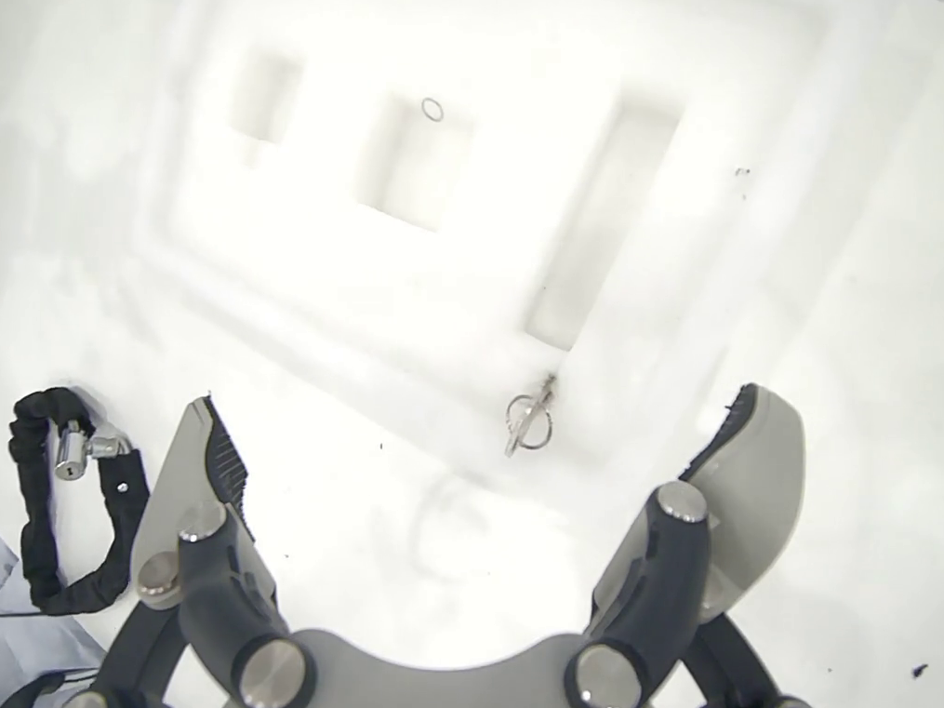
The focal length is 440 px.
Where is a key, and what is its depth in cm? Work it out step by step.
Pixel: (529, 425)
Endpoints: (506, 413), (551, 416)
Size in pixels = sqrt((551 - 506)^2 + (416 - 413)^2) = 45 px
Real size ≈ 1.8 cm
Distance from the camera = focal length * real size / size in pixels = 440 * 1.8 / 45 = 17.6 cm
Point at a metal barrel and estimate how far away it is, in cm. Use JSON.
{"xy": [71, 448], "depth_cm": 31.1}
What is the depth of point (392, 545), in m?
0.258
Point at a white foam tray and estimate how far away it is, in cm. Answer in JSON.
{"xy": [740, 21], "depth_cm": 14.1}
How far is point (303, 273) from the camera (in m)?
0.218
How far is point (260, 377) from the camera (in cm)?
28.2
